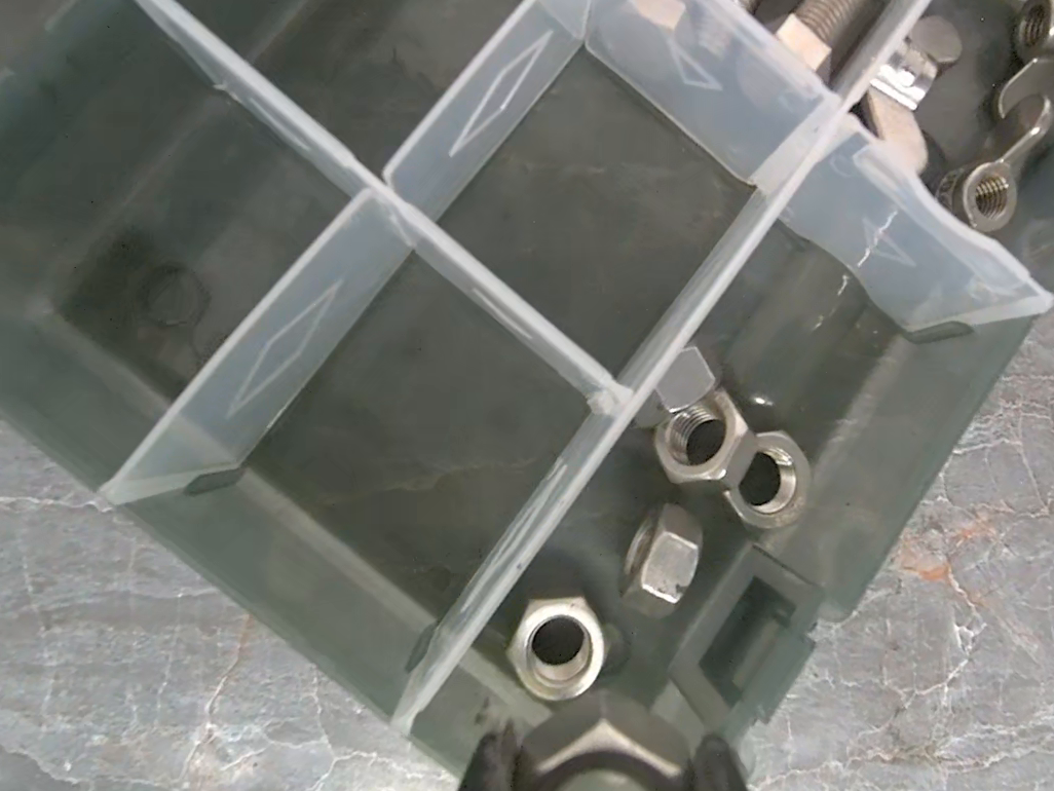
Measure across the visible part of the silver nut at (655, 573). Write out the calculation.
Actual size ~ 3.1 cm
Endpoints: (636, 612), (687, 510)
Apparent size = sqrt((687 - 636)**2 + (612 - 510)**2) = 114 px
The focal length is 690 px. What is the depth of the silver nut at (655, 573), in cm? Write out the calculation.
Depth = focal length * actual size / apparent size = 690 * 3.1 / 114 = 18.8 cm
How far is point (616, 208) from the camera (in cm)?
19.3
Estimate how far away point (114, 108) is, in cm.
15.4
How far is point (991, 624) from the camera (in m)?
0.205
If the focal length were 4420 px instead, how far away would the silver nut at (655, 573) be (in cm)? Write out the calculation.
Depth = focal length * actual size / apparent size = 4420 * 3.1 / 114 = 120.2 cm
